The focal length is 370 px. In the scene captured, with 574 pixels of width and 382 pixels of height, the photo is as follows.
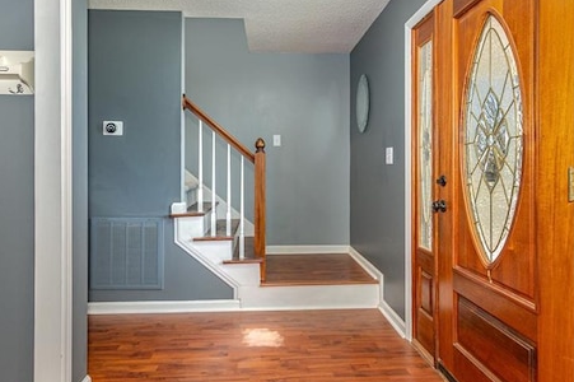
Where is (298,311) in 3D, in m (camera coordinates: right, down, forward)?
(0.09, 0.97, 3.03)

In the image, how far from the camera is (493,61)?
1.62m

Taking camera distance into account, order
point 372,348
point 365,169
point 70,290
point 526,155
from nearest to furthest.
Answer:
point 526,155, point 70,290, point 372,348, point 365,169

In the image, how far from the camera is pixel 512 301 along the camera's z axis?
1497mm

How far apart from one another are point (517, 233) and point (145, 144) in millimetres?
2573

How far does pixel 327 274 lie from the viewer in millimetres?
3354

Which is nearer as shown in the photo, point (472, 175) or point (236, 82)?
point (472, 175)

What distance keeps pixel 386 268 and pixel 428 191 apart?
0.93 m

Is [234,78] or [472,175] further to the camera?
[234,78]

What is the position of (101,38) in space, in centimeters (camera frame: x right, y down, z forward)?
(-149, -122, 292)

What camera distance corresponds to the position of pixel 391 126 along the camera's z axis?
281 centimetres

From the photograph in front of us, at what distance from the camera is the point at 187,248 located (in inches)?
118

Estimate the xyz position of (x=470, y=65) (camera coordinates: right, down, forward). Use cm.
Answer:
(88, -60, 179)

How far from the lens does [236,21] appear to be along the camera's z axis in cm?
351

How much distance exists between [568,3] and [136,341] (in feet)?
9.19

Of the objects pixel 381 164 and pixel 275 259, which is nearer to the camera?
pixel 381 164

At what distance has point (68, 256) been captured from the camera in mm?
1691

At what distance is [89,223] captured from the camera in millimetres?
2955

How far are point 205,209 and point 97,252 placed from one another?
3.08ft

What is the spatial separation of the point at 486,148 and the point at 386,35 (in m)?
1.62

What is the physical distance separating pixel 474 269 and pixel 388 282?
1.19 meters

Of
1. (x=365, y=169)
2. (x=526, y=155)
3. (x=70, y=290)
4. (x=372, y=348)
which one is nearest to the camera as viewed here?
(x=526, y=155)

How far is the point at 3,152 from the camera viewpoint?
5.67ft
